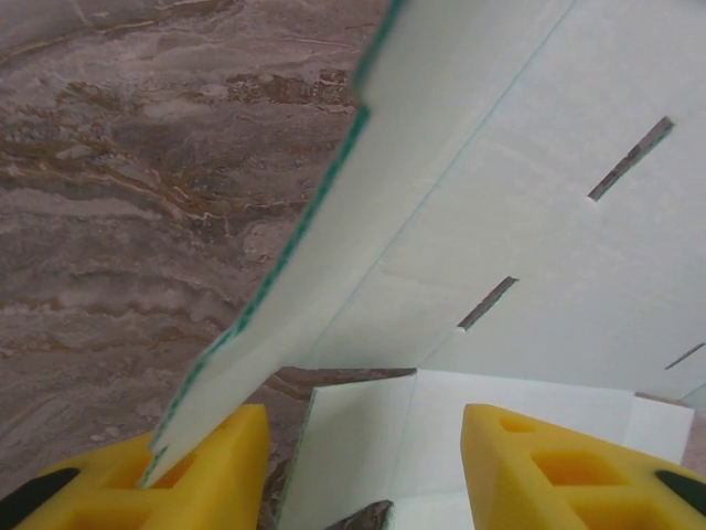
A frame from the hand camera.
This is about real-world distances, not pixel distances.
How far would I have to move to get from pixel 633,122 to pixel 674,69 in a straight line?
Approx. 0.010m
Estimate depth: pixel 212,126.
Approx. 0.266m
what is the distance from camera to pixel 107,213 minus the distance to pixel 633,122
Approx. 0.136m
